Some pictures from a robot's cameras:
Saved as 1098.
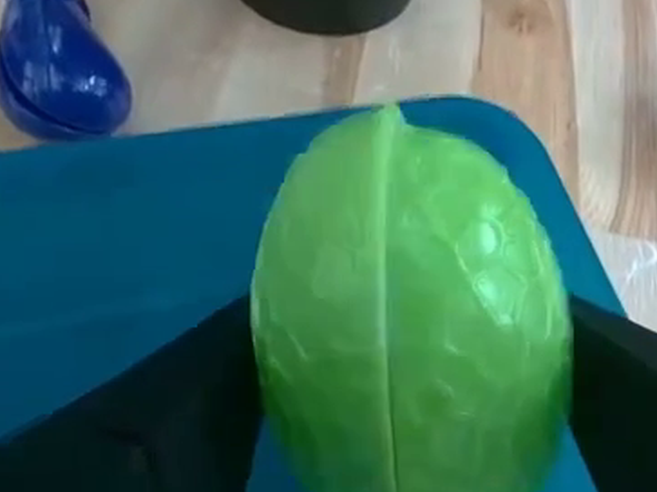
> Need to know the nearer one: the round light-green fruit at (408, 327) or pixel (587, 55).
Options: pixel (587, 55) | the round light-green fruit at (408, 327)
the round light-green fruit at (408, 327)
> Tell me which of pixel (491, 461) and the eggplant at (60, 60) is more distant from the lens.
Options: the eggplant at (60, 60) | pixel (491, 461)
the eggplant at (60, 60)
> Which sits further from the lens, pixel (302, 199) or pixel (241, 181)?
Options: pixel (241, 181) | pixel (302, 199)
pixel (241, 181)
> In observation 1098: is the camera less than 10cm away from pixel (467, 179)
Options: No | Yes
Yes
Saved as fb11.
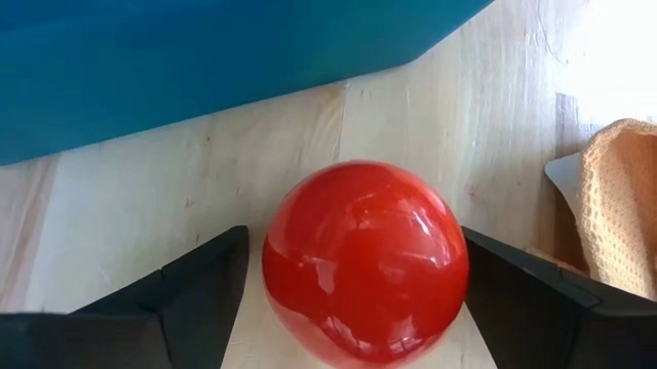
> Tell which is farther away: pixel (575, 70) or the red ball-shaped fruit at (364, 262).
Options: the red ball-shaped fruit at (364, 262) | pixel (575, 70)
pixel (575, 70)
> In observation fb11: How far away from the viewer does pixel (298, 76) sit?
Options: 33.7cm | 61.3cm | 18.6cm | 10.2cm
10.2cm
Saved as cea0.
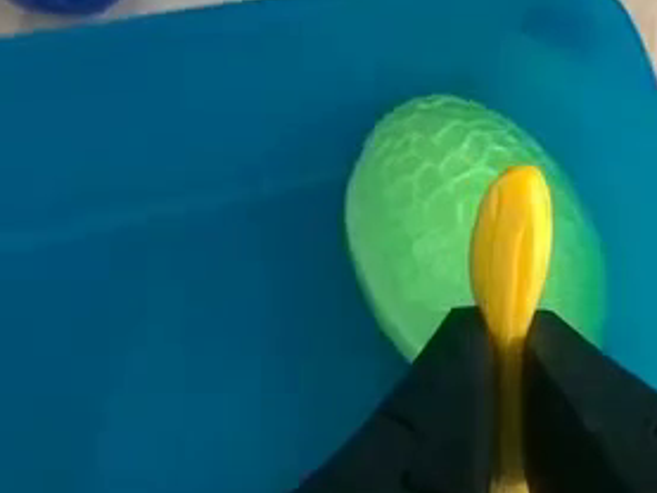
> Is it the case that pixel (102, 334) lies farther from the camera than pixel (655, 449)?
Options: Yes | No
Yes
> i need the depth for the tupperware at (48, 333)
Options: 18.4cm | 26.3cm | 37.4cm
18.4cm
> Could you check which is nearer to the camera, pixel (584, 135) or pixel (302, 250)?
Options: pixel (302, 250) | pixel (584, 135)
pixel (584, 135)
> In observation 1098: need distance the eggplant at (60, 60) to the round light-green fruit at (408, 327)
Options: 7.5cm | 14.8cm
14.8cm
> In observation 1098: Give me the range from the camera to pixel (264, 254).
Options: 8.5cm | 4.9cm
8.5cm
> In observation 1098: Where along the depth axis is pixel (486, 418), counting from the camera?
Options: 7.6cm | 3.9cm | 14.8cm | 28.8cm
7.6cm
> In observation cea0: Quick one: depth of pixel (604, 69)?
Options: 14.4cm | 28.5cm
14.4cm
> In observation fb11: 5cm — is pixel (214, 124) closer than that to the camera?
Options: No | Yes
No
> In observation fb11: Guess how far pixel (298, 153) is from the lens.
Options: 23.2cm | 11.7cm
11.7cm
